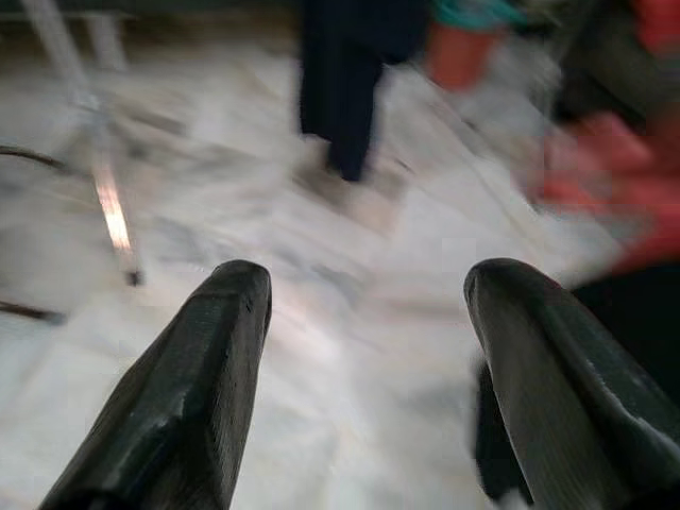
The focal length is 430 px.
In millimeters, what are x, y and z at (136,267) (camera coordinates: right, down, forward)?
(-435, 23, 897)

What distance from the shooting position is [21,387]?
2.613 feet

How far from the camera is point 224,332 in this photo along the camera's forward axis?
0.065 m

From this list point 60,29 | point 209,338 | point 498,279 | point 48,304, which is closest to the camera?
point 209,338

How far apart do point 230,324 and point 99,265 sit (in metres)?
1.004

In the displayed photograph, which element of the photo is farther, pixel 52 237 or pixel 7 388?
pixel 52 237

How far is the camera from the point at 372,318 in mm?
930

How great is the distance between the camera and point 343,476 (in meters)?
0.766

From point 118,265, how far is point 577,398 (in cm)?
102.0

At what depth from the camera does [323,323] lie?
0.910 metres

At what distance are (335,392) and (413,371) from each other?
0.545 ft

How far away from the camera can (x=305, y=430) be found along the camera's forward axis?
79.7 cm

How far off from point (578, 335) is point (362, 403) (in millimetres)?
815

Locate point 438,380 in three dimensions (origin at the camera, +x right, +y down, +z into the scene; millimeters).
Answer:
(191, 253, 869)

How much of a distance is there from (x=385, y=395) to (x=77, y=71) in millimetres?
836

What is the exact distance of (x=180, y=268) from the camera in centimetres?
94.6

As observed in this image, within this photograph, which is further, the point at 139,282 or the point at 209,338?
the point at 139,282

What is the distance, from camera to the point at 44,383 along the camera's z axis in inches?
31.58

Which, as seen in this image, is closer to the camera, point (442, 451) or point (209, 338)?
point (209, 338)

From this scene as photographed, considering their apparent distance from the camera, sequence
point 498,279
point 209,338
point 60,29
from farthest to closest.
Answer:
1. point 60,29
2. point 498,279
3. point 209,338

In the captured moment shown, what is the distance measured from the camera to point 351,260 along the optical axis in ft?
3.322

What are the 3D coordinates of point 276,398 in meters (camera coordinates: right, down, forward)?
(-0.128, 0.273, 0.820)

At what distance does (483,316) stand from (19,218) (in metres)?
1.182
